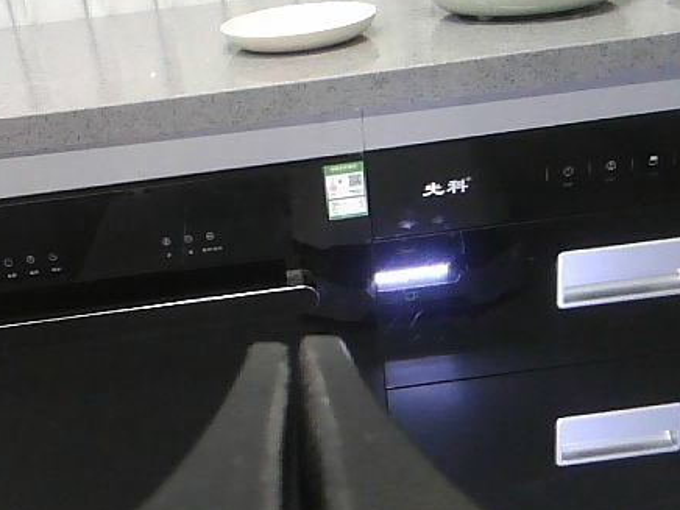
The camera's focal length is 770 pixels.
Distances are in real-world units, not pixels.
> Kindly provide the distance between the spot at pixel (662, 111) and the spot at pixel (576, 133).
Roughly 9.1 cm.
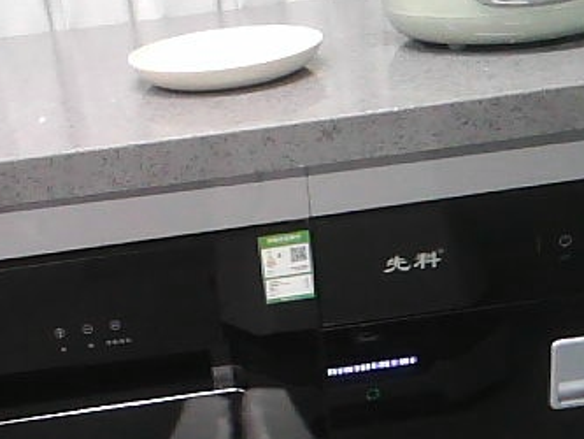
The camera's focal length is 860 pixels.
> Kindly provide the distance between the spot at pixel (337, 118) and the spot at pixel (567, 192).
Roughly 21.5 cm.
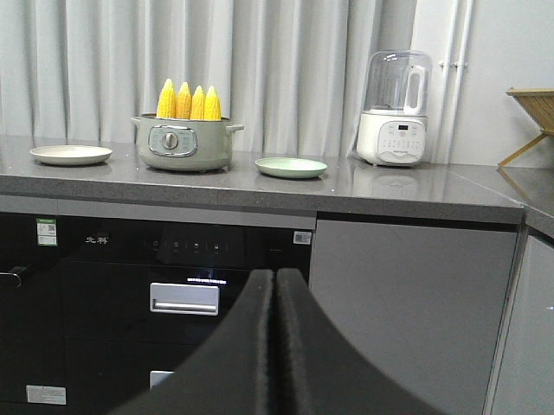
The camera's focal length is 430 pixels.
> Kindly provide the distance between the spot at pixel (416, 234) and the spot at pixel (404, 164).
Roughly 44.3 cm.
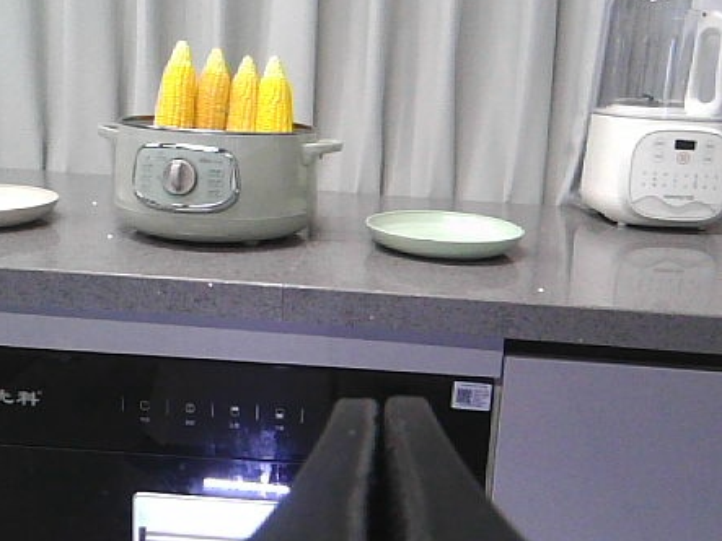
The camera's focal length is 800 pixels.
> Kindly provide the distance between the spot at pixel (667, 245) and the spot at pixel (426, 26).
Roughly 55.0 cm.
